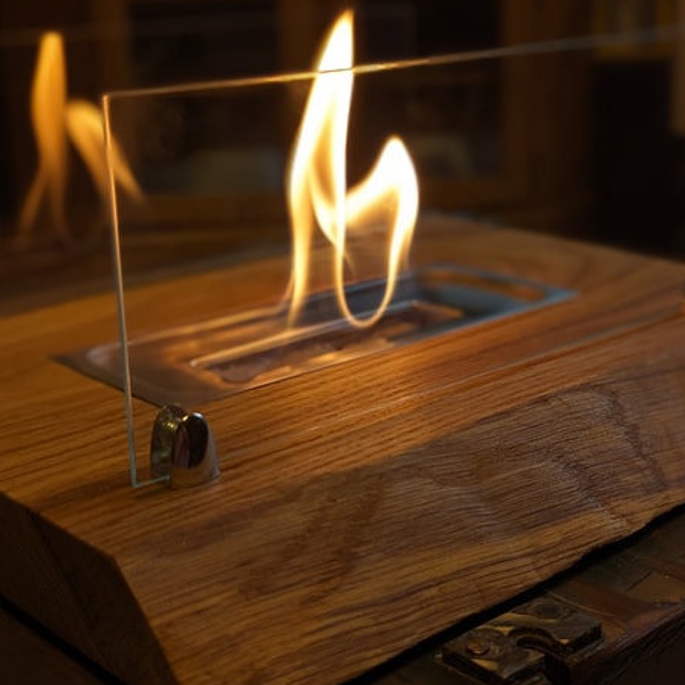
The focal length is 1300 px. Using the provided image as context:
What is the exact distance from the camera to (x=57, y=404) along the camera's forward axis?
32.0 inches

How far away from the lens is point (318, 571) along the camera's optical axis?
65 centimetres

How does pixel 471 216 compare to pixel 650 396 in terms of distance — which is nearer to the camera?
pixel 650 396

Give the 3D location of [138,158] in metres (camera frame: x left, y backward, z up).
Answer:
(0.19, -1.24, 0.18)

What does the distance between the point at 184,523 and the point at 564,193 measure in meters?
0.96

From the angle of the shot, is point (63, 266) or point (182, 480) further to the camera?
point (63, 266)

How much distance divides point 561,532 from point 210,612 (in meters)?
0.22

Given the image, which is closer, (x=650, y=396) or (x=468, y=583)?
(x=468, y=583)

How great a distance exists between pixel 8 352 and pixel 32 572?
279 millimetres

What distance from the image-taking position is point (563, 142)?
162 cm

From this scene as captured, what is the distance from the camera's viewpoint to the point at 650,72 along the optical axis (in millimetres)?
2343

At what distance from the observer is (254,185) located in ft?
4.79

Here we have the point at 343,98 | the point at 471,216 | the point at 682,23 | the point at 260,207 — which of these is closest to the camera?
the point at 343,98

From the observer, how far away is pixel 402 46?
1624 millimetres

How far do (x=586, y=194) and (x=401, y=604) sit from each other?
33.0 inches

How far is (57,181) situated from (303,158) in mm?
576

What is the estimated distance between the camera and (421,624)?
2.13 ft

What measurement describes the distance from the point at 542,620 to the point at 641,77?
184cm

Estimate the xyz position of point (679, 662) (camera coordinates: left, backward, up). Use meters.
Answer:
(-0.20, -0.76, -0.19)

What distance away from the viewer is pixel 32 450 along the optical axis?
742 mm

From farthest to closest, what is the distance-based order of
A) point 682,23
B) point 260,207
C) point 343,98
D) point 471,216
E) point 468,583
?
1. point 682,23
2. point 260,207
3. point 471,216
4. point 343,98
5. point 468,583

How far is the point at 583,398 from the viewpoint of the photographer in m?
0.81

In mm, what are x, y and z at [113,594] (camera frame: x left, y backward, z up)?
(110, -622, -121)
